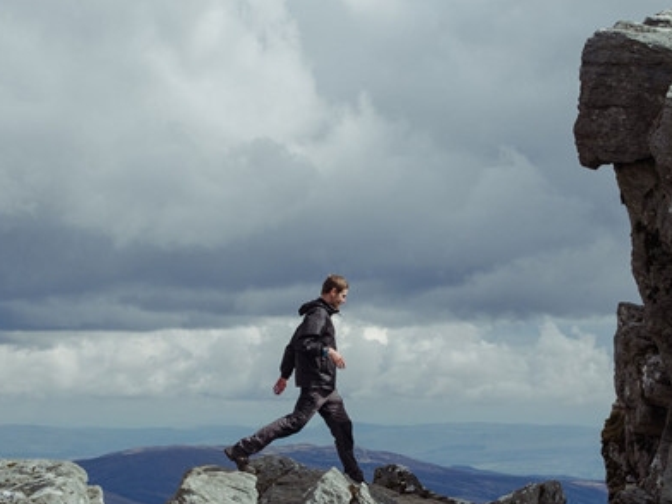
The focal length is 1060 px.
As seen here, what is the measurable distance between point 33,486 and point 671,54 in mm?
22407

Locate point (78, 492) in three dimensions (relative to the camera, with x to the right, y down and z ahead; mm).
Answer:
(-7089, 6639, 29365)

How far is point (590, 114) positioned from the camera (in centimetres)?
3335

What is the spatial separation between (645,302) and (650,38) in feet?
27.6

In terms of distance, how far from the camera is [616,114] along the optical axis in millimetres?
32993

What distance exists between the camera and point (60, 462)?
102 ft

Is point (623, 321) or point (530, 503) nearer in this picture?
point (530, 503)

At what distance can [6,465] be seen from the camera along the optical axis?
31933mm

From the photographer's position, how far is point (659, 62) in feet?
106

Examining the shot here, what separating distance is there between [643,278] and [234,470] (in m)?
14.7

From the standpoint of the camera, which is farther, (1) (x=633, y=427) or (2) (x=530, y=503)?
(1) (x=633, y=427)

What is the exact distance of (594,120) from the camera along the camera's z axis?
33.3 metres

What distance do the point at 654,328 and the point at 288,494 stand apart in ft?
41.2

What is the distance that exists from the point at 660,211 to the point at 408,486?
11.7m

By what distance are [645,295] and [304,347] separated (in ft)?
40.0

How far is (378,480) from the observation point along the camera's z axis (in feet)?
113

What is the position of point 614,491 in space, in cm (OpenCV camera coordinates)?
(1036, 890, 3860)

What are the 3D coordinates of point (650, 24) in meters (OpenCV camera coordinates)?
(10.11, -7.30, 33.90)

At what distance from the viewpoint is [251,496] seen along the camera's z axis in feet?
95.2

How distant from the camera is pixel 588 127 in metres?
33.4
